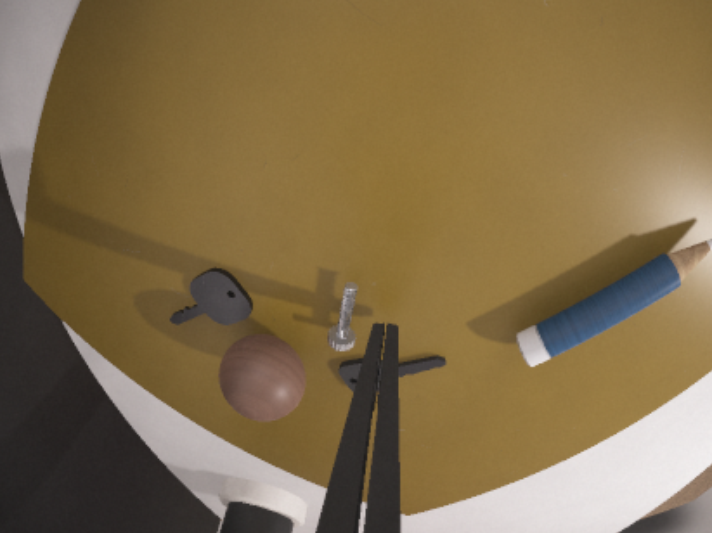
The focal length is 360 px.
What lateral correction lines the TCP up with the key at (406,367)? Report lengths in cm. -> Right by 0.8 cm.
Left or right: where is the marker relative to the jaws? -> Right.
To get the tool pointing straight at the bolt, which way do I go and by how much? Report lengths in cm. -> Left by 1.8 cm, then down by 0.3 cm.
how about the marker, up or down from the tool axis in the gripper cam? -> Up.
